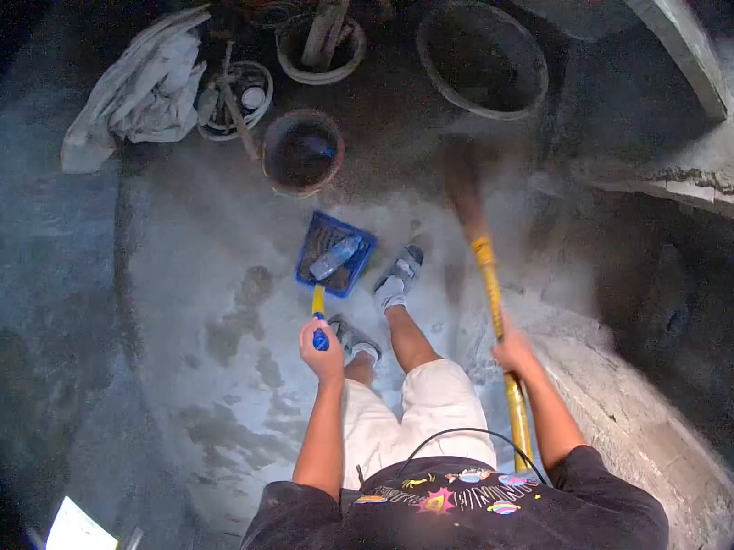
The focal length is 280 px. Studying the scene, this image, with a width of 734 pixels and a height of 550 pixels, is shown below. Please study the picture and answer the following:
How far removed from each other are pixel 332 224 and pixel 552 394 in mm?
925

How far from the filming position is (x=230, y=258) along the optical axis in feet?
3.610

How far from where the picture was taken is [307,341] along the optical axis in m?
0.545

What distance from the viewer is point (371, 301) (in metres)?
1.183

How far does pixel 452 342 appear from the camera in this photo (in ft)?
4.162

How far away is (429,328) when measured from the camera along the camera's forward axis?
50.00 inches

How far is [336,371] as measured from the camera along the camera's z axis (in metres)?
0.540

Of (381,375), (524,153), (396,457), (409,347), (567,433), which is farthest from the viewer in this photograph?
(381,375)

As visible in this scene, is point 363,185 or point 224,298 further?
point 224,298

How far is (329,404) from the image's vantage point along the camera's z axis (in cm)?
50.5

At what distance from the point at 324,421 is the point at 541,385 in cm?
41.3

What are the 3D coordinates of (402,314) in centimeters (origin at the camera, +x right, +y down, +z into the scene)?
(12.8, 14.4, 101.4)

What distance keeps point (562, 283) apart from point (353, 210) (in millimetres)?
1044

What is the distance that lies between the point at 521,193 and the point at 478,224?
236 mm

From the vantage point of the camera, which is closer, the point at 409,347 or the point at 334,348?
the point at 334,348

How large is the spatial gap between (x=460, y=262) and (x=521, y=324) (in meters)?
0.454

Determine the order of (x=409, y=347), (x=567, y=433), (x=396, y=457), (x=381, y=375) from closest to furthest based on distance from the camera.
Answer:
1. (x=567, y=433)
2. (x=396, y=457)
3. (x=409, y=347)
4. (x=381, y=375)

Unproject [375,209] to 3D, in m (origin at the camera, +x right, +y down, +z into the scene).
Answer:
(0.032, -0.257, 1.091)

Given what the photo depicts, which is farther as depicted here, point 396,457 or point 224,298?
point 224,298

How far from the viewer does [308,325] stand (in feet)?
1.870

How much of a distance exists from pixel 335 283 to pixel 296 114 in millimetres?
657

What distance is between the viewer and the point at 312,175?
35.23 inches

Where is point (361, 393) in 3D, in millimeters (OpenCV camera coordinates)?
(-17, 315, 709)
